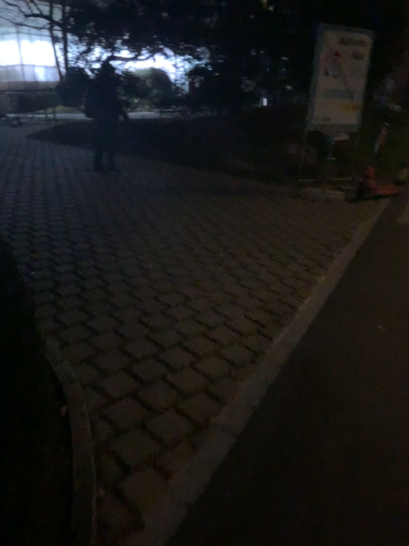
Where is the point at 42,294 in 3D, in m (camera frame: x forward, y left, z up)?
(3.23, 1.14, -0.19)

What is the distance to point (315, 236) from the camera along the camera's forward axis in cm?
491

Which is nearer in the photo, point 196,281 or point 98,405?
point 98,405

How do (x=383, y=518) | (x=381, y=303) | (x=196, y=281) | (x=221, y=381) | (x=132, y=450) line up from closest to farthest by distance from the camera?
1. (x=383, y=518)
2. (x=132, y=450)
3. (x=221, y=381)
4. (x=381, y=303)
5. (x=196, y=281)

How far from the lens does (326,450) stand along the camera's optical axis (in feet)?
6.41

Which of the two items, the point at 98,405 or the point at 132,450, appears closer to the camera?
the point at 132,450

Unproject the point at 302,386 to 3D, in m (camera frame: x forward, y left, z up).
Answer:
(2.39, -0.52, -0.62)

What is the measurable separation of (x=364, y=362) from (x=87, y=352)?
5.19 ft

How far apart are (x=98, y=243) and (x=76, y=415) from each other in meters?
2.56

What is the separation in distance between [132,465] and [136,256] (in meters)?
2.44

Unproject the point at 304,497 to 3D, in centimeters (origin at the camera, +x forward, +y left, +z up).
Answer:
(172, -38, -87)

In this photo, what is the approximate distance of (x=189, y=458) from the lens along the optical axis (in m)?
1.90

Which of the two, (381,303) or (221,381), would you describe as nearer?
(221,381)

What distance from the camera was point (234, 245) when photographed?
4.47 m

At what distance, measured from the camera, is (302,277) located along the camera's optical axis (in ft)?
12.5

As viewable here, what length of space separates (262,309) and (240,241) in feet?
4.88

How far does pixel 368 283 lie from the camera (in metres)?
3.73

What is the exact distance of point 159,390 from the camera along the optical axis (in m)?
2.31

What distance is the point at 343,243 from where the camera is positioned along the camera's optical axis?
15.6ft

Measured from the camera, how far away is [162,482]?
1.77 meters

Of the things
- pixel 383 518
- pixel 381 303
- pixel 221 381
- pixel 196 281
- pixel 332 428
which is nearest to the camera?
pixel 383 518

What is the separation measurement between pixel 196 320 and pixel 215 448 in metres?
1.16

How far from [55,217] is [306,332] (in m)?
3.21
